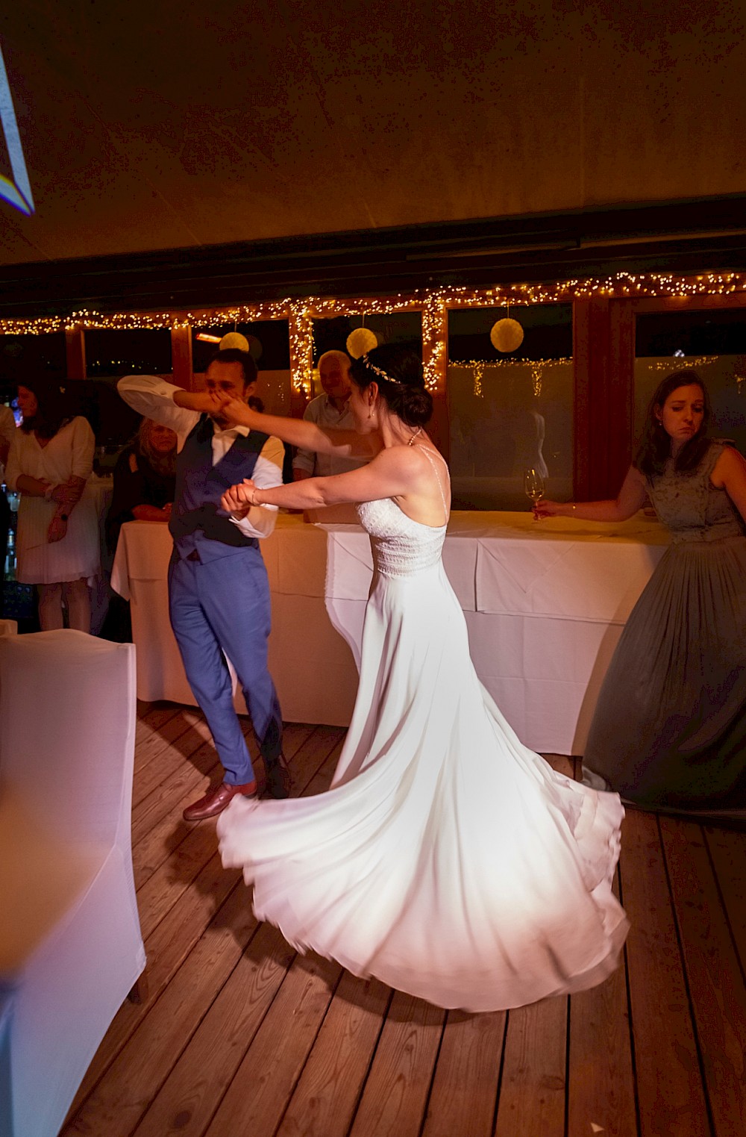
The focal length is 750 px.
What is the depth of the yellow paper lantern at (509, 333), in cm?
485.2
